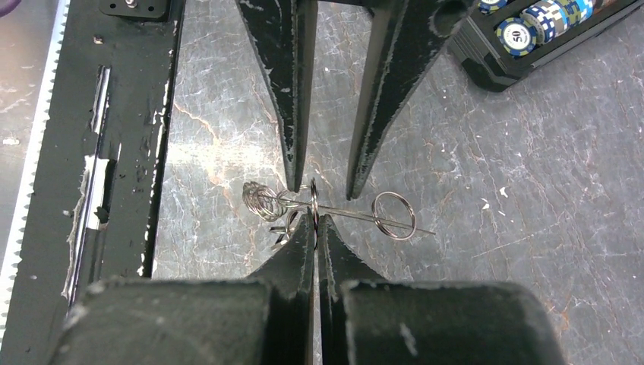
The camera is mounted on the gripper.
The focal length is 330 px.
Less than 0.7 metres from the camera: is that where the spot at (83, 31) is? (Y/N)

Y

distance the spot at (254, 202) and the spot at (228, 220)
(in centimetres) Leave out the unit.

3.1

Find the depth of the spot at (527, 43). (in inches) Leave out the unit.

12.4

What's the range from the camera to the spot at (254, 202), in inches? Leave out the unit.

12.7

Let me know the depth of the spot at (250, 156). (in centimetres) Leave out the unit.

33.4

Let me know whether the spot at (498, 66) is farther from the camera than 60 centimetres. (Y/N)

N

